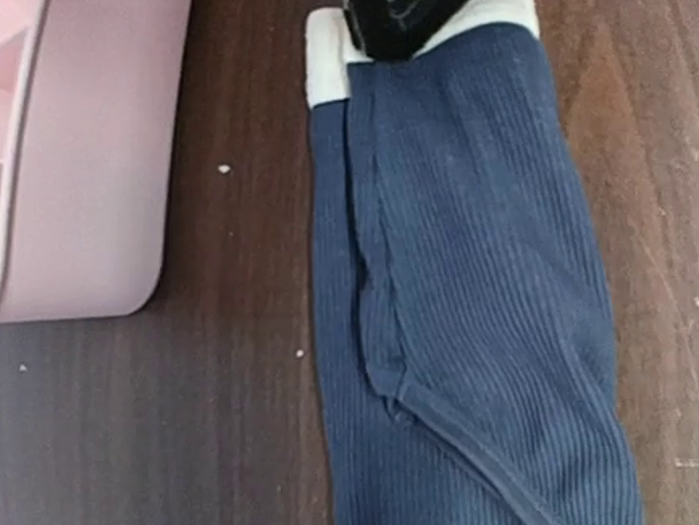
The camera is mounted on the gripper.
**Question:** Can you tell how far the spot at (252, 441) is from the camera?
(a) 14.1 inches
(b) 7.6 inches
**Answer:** (b) 7.6 inches

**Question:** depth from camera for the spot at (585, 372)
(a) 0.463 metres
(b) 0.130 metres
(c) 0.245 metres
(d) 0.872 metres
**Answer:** (b) 0.130 metres

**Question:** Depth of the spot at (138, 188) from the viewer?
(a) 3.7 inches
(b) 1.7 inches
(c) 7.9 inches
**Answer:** (c) 7.9 inches

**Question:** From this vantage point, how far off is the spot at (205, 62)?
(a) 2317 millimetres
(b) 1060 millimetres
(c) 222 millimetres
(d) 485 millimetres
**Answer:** (c) 222 millimetres

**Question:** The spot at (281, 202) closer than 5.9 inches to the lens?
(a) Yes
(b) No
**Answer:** (b) No

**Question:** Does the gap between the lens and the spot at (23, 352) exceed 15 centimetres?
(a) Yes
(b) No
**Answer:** (a) Yes

